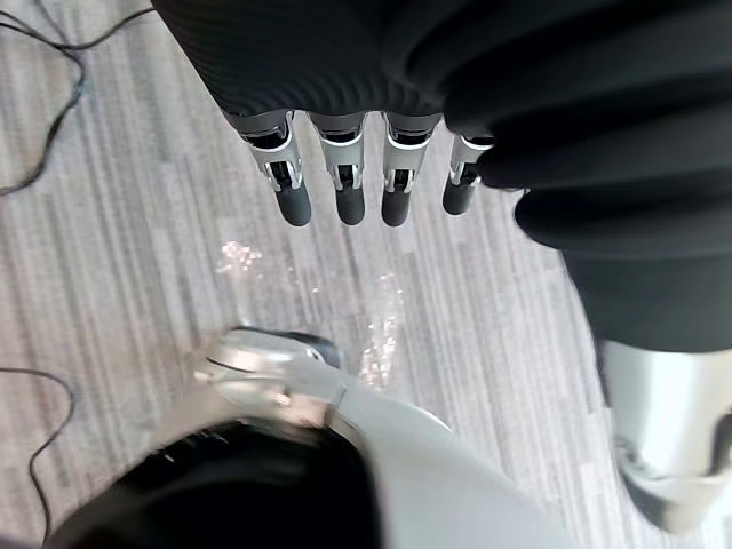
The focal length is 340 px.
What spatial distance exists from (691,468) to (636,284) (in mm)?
77

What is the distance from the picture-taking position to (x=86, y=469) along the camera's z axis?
522 millimetres

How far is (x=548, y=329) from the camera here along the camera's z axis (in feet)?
2.148

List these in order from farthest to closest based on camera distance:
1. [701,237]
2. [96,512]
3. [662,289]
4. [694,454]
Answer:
[96,512] > [694,454] > [662,289] > [701,237]

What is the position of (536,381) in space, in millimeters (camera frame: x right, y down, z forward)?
(303, 182, 652)

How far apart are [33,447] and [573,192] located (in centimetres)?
75.7

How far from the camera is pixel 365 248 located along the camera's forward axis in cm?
59.5

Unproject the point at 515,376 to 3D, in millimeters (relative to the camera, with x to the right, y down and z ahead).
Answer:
(259, 172, 644)

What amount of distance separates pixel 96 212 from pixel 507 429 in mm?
773

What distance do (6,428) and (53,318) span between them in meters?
0.179

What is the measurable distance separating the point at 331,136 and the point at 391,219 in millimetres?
62

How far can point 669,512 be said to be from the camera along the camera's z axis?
0.122 metres

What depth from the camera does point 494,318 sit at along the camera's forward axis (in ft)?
2.087

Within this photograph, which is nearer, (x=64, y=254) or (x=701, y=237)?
(x=701, y=237)

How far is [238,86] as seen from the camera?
0.079 metres

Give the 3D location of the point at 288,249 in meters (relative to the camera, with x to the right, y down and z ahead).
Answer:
(-0.144, -0.057, 0.571)

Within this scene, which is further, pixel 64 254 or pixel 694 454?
pixel 64 254

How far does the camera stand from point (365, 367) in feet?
1.951

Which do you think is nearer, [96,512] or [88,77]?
[96,512]

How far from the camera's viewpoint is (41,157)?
512 mm

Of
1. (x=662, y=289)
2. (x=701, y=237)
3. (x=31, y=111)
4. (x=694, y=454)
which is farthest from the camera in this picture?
(x=31, y=111)

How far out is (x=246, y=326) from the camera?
55.9 centimetres

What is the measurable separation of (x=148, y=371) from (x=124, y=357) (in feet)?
0.132
